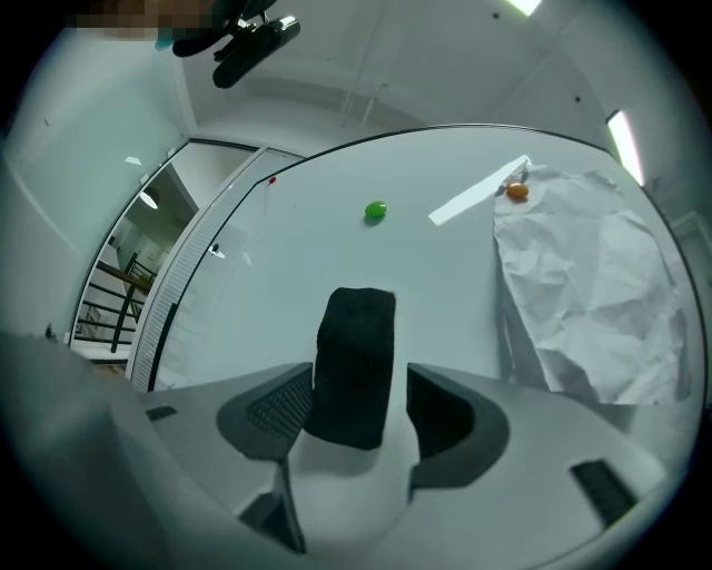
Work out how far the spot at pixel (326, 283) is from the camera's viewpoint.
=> 18.0 centimeters.
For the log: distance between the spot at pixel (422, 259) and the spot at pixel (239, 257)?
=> 34.2 centimeters.
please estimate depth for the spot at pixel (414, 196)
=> 19.5 centimeters.
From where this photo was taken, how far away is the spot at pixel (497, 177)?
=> 16.0 centimeters.
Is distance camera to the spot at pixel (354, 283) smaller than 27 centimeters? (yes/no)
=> Yes.
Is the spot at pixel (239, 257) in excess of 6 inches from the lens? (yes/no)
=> Yes.
